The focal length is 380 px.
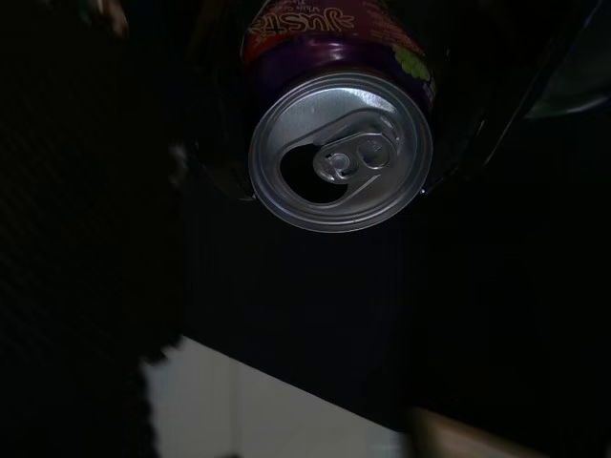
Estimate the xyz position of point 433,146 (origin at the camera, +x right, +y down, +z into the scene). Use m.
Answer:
(0.027, -0.019, 0.080)

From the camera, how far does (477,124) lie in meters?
0.074

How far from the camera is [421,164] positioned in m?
0.081

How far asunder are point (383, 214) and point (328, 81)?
35 millimetres

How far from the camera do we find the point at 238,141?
3.02 inches

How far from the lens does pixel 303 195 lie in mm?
88

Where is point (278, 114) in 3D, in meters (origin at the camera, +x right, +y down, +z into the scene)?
(-0.006, -0.023, 0.073)

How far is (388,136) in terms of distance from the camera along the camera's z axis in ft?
0.253

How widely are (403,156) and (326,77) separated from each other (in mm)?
24

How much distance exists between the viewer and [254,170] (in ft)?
0.269

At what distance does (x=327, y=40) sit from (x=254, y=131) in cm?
2.2

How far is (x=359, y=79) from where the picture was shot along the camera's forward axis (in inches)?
2.76

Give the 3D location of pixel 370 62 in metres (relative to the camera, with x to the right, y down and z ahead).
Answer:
(0.012, -0.032, 0.070)

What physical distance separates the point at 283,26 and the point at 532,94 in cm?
4.7

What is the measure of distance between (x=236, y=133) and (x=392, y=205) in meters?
0.039

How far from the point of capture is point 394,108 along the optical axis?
7.3 cm

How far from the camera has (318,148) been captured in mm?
81
